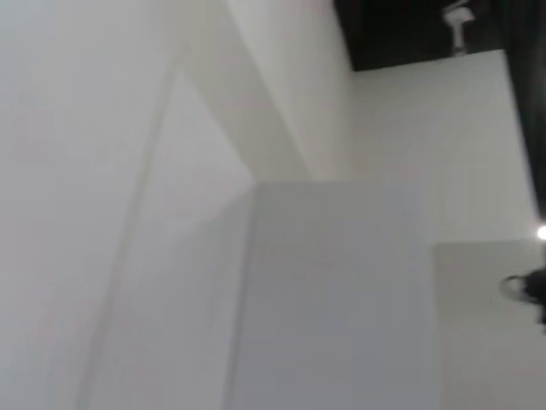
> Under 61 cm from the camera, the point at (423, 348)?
No
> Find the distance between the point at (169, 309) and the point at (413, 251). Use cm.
52.2 cm
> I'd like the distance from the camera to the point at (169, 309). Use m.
Approximately 0.867 m.
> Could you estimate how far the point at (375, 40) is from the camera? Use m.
About 2.809 m.
